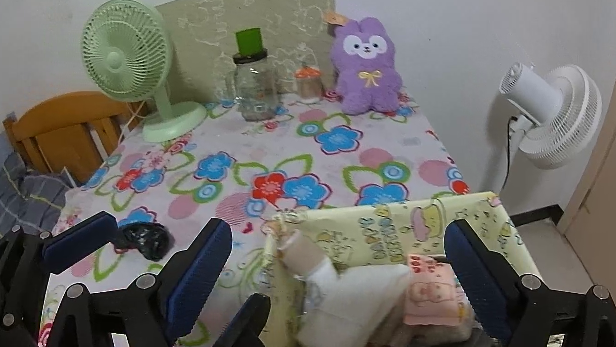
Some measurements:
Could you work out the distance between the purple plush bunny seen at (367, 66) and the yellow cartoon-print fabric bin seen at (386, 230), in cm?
39 cm.

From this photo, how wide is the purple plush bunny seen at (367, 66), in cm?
12 cm.

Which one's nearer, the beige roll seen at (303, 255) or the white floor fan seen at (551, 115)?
The beige roll.

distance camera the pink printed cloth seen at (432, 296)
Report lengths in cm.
18 cm.

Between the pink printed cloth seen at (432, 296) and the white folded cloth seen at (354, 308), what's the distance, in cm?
6 cm.

